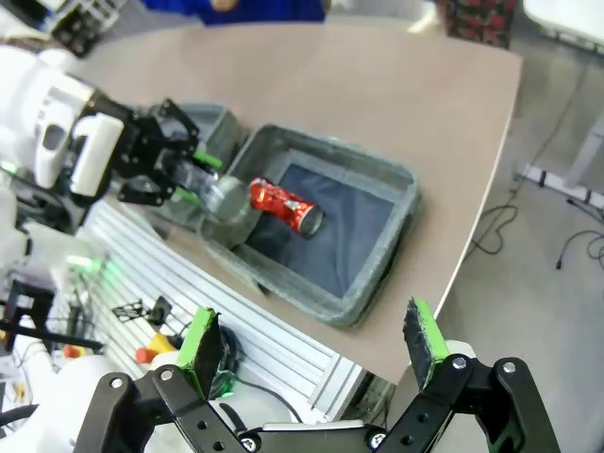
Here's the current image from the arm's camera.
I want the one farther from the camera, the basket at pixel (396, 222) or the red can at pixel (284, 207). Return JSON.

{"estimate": "red can"}

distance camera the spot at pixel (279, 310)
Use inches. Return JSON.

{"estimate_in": 20.5}

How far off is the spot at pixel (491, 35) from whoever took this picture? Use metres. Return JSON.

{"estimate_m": 0.893}

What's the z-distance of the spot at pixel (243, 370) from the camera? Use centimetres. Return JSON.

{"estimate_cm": 65.9}

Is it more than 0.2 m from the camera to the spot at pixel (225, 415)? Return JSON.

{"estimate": true}

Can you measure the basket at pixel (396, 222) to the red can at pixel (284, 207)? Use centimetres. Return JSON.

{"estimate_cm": 17.6}

